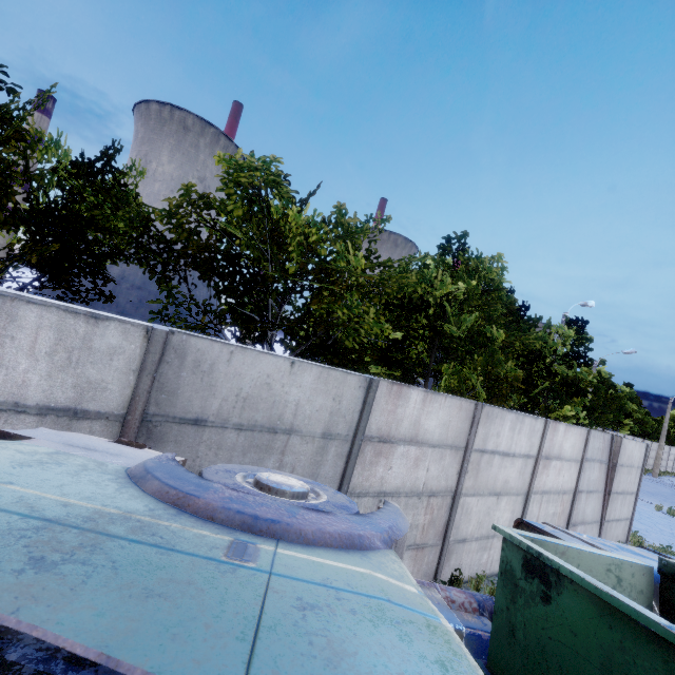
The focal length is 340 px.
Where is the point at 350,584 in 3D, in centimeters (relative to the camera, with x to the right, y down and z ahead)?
(5, 86, 118)

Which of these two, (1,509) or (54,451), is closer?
(1,509)

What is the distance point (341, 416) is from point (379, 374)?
192 inches

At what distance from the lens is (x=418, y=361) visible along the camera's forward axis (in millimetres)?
8508

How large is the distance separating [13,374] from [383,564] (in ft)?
10.7

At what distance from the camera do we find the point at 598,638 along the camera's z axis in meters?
1.18

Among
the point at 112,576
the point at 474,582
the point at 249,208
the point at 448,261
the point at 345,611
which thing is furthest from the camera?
the point at 448,261

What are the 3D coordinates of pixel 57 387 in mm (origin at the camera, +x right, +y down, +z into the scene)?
(-2474, 443, 2982)

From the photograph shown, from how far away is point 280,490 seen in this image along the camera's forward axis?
247 centimetres

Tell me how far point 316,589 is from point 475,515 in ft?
23.4

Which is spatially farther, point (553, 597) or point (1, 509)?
point (553, 597)

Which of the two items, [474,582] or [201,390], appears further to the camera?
[474,582]

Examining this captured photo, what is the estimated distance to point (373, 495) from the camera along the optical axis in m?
5.42

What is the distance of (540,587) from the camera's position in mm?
1479

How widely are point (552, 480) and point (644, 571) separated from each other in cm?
834

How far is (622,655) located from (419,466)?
5022 millimetres

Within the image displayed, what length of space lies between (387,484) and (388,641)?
4963 mm

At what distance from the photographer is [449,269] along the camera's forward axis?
9.12m

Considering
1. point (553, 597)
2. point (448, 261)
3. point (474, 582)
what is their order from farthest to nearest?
point (448, 261)
point (474, 582)
point (553, 597)

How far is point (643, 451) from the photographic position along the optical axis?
12.5 meters

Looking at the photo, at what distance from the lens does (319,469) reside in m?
4.68

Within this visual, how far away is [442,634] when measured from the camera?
1.06 metres

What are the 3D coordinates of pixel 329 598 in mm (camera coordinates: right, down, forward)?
(-25, 816, 1055)
